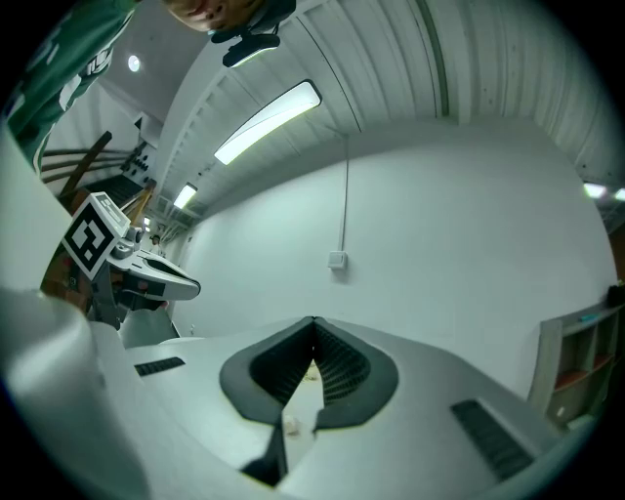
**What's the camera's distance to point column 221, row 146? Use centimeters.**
around 106.3 cm

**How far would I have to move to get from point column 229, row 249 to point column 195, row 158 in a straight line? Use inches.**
around 59.3 in

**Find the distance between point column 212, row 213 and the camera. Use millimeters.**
around 2373 mm

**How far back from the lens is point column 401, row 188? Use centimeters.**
around 72.6 cm

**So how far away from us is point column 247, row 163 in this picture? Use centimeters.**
around 165.7 cm

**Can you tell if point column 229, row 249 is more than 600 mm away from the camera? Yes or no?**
yes

